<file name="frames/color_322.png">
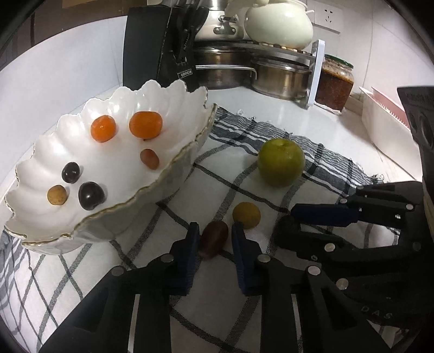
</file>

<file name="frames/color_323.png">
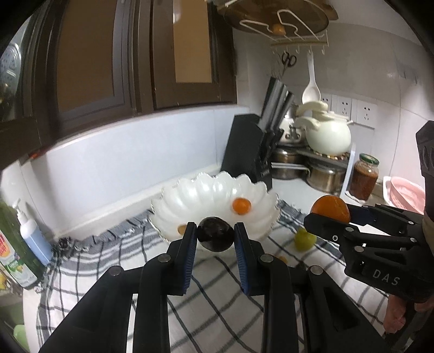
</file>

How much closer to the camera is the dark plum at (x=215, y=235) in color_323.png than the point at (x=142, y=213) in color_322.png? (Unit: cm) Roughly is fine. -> 3 centimeters.
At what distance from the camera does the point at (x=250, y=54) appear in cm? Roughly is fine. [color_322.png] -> 31 centimeters.
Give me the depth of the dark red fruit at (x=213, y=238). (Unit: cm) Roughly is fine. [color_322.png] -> 12 centimeters.
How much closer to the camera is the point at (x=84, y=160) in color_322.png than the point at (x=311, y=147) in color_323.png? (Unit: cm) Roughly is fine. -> 26 centimeters.
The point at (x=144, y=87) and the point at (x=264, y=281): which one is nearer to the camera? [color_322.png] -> The point at (x=264, y=281).
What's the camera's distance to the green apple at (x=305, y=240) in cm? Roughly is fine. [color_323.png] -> 28 centimeters.
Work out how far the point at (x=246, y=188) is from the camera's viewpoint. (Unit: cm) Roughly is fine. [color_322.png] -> 16 centimeters.
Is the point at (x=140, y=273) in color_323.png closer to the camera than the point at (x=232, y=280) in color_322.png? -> Yes.
